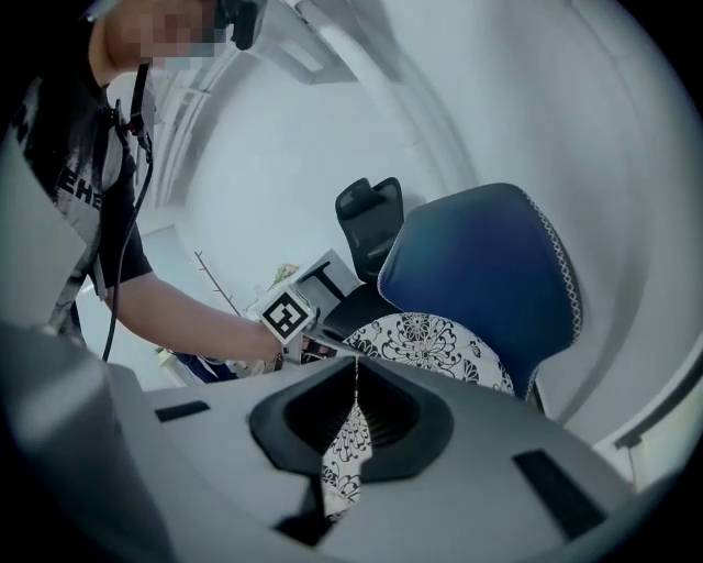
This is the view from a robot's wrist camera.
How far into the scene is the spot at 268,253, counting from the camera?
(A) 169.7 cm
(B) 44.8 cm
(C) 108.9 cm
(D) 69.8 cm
A
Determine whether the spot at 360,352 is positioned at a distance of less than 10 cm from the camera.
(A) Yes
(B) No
B
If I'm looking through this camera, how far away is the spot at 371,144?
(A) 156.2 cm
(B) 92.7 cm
B
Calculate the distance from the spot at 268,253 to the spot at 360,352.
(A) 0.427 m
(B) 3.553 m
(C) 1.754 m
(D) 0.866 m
C
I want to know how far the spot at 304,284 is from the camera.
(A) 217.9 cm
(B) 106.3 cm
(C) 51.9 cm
B
